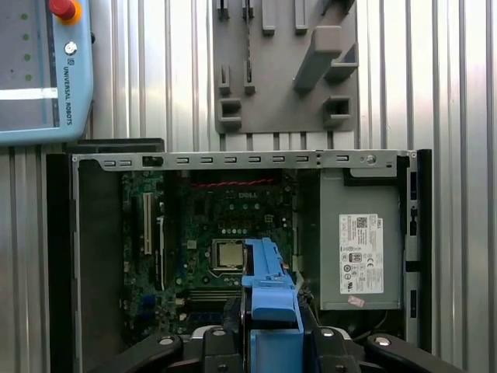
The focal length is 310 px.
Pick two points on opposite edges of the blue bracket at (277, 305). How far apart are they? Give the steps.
Real span ≈ 2.1 cm
Edge pixels: (251, 308), (297, 303)
Apparent span = sqrt((297 - 251)^2 + (308 - 303)^2) = 46 px
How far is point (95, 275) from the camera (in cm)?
33.6
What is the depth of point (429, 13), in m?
0.451
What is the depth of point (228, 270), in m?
0.437
